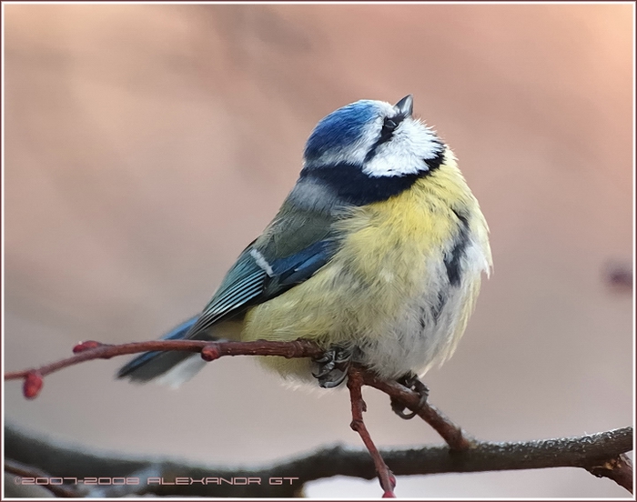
Q: Is the breadth of the blue tit bird at (353, 256) smaller than 0.083 metres?
A: yes
Q: How far is the blue tit bird at (353, 256) from where the picture was taken in m? Tell me briefly.
A: 0.218 metres from the camera.
